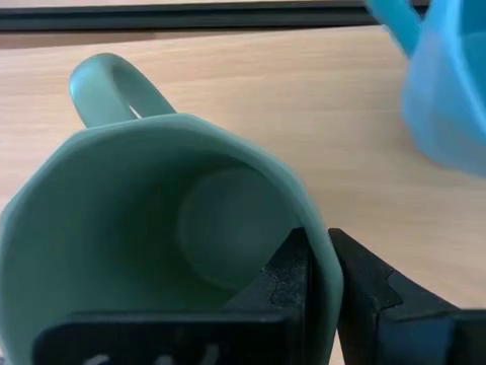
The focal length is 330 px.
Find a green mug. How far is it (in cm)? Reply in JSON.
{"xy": [155, 213], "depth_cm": 14.4}
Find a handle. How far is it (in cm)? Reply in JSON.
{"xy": [116, 96], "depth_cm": 10.9}
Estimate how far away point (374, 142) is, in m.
0.180
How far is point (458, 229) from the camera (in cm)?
17.6
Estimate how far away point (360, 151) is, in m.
0.181
